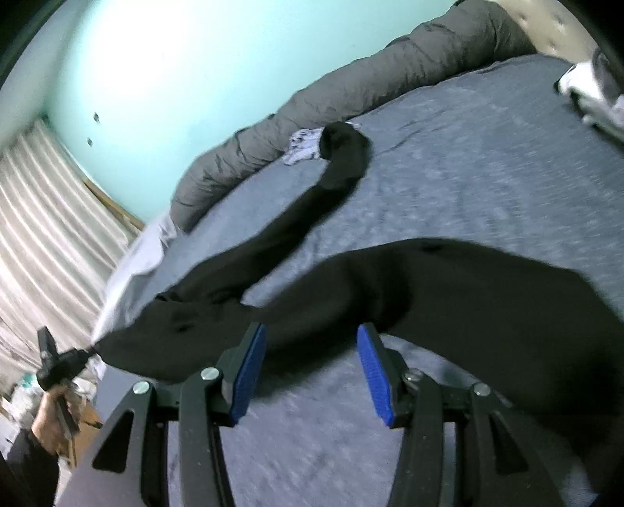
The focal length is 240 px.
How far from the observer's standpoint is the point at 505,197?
20.2 cm

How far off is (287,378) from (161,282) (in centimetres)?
89.6

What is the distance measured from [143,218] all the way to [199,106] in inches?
50.66

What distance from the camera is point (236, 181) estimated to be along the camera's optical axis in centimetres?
94.9

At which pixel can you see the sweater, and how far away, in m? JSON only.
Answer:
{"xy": [448, 284], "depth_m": 0.184}

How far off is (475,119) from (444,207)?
0.265 meters

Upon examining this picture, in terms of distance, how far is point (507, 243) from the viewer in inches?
6.92

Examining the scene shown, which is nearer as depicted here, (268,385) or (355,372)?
(355,372)

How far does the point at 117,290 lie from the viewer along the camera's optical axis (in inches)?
38.95

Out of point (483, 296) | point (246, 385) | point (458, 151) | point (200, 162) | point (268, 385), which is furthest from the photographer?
point (200, 162)

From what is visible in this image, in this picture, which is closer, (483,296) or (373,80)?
(483,296)

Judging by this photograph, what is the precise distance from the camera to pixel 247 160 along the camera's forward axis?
88.6cm

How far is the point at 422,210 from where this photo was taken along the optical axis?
0.279 metres

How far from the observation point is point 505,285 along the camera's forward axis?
0.150 m

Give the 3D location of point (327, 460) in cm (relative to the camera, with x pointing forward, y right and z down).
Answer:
(14.1, 1.1, 15.0)

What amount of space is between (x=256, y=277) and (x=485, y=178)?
0.384m

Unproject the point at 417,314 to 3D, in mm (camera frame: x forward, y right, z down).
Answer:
(196, 93, 42)

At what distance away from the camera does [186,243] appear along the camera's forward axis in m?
0.992
